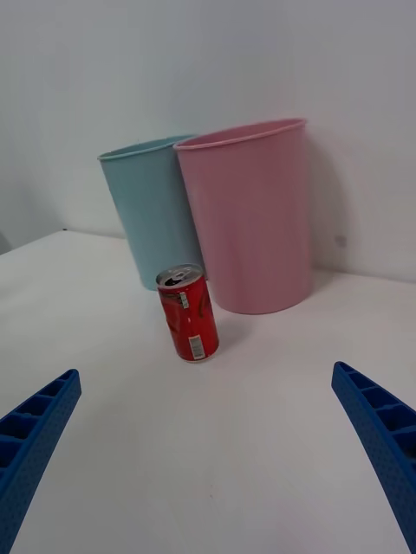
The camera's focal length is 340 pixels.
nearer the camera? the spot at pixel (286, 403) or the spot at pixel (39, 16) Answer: The spot at pixel (286, 403).
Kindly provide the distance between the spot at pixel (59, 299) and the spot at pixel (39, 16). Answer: 58.2 centimetres.
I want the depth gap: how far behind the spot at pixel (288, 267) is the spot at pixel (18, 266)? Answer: 41.2 centimetres.
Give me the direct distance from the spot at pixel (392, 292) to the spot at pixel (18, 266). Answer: 81.2 centimetres.
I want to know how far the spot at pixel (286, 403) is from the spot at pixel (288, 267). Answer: 17.5 centimetres.
